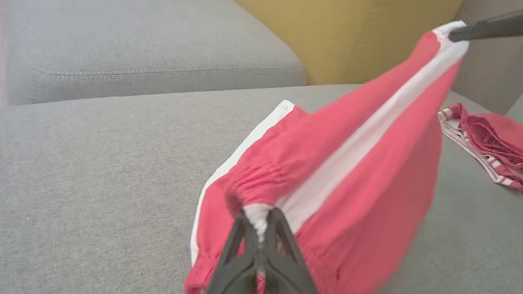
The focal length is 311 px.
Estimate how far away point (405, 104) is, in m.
0.165
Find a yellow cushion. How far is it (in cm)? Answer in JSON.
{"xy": [335, 4], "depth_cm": 63.9}
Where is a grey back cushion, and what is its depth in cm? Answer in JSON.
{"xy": [139, 31], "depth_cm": 54.8}
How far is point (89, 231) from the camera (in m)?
0.226
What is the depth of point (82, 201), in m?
0.243
